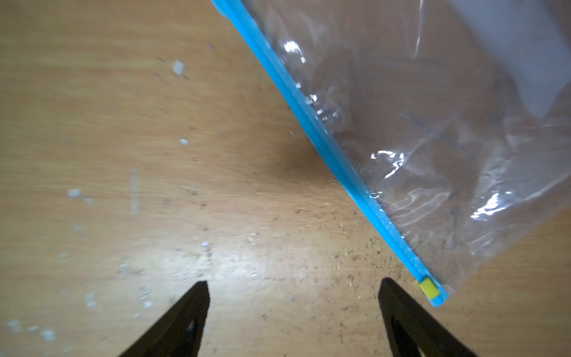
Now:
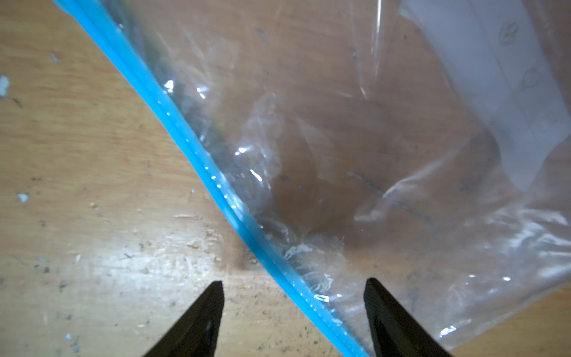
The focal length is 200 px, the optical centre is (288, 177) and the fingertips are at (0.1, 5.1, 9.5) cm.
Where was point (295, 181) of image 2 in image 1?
[362, 122]
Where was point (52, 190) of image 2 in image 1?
[201, 135]
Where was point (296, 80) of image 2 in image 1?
[362, 50]
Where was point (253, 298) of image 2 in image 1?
[331, 215]
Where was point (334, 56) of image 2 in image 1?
[389, 30]
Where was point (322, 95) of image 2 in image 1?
[380, 58]
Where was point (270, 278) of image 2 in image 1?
[344, 196]
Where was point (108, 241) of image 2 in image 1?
[234, 171]
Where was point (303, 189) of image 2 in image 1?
[368, 128]
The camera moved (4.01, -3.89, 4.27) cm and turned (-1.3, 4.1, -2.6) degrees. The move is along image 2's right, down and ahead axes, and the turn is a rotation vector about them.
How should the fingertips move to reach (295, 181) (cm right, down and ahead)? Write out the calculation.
Same point in image 1: (362, 122)
Lens distortion: small, but non-square pixels can throw off triangulation
Depth ≈ 10.0 cm
Right of the camera = (x − centre x) × depth ÷ focal length = (295 − 288) × 10.0 ÷ 200 = 0.3 cm
Down from the camera = (y − centre y) × depth ÷ focal length = (181 − 177) × 10.0 ÷ 200 = 0.2 cm
From the fingertips = (right, down, depth) − fingertips = (0.3, 0.2, 10.0) − (0.1, 5.1, 9.5) = (0.2, -4.9, 0.5) cm
Between the fingers? no
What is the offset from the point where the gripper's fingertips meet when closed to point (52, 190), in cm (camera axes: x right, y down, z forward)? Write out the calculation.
Same point in image 1: (201, 135)
Lens distortion: small
Corrected for the turn = (201, 135) rotated by (1.3, -4.1, 2.6) degrees = (185, 124)
Shift in x = 185 − 52 = 133 px
Pixels from centre = 185 − 288 = -103 px
Depth = (focal length × move right − pixels from centre × move ahead) ÷ shift = (200 × 4.01 − (-103) × 4.27) ÷ 133 = (802 − (-439.81)) ÷ 133 = 1241.81 ÷ 133 = 9.3 cm
Right of the camera = (x − centre x) × depth ÷ focal length = (52 − 288) × 9.3 ÷ 200 = -11.0 cm
Down from the camera = (y − centre y) × depth ÷ focal length = (190 − 177) × 9.3 ÷ 200 = 0.6 cm
From the fingertips = (right, down, depth) − fingertips = (-11.0, 0.6, 9.3) − (0.1, 5.1, 9.5) = (-11.1, -4.5, -0.2) cm
Between the fingers? no
